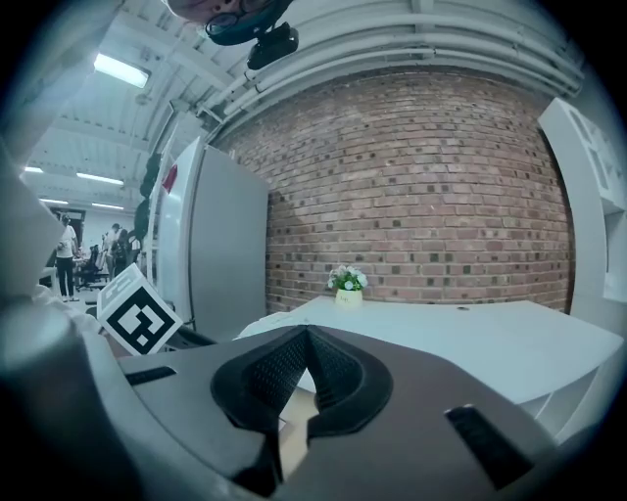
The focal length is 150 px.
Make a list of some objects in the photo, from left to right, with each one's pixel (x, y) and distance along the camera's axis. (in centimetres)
1. white refrigerator: [211, 217], 58.1 cm
2. potted flower plant: [349, 282], 61.4 cm

